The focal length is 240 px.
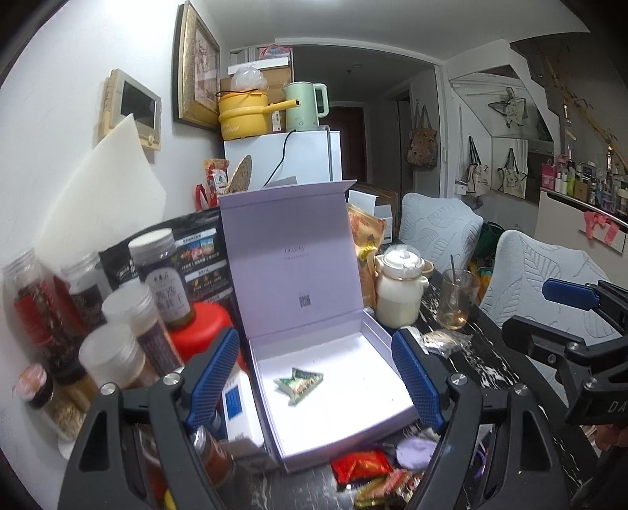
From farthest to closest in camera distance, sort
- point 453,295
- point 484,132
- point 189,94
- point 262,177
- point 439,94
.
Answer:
point 484,132, point 439,94, point 262,177, point 189,94, point 453,295

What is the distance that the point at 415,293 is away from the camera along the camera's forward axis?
42.4 centimetres

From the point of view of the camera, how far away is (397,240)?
95.4 centimetres

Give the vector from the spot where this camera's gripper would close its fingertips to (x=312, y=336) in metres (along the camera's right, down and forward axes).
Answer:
(0.000, 0.096, 0.299)

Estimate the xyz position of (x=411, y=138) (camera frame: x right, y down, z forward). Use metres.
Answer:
(0.994, -1.274, 2.036)

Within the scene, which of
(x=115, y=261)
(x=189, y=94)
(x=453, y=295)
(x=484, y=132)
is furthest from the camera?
(x=484, y=132)

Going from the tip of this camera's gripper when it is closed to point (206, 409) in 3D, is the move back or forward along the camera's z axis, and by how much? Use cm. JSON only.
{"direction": "back", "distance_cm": 6.1}

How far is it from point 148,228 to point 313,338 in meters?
0.339

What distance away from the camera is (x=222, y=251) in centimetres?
37.3

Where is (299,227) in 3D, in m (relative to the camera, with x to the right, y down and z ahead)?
(-0.023, -0.064, 0.407)

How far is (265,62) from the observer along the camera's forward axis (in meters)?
0.866

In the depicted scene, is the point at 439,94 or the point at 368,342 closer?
the point at 368,342

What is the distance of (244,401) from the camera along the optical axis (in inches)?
9.47

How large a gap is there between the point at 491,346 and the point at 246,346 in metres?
0.483

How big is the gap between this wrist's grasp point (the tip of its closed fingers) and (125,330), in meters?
0.155

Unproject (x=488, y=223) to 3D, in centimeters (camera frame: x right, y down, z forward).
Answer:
(163.9, -39.5, 178.6)

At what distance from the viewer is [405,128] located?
8.491 ft

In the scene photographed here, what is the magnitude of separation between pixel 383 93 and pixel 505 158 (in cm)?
186.6

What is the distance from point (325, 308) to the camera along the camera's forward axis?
42.6cm

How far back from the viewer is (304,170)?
995 mm

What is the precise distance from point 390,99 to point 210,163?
2.986 meters

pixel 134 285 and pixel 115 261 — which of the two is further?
pixel 115 261

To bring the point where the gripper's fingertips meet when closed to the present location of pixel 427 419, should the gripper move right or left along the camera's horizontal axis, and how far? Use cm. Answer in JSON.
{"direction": "right", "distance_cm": 4.0}

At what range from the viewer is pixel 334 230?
426 mm

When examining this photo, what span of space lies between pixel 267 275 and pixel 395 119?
329.5 cm

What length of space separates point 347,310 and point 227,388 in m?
0.257

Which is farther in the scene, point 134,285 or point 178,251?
point 178,251
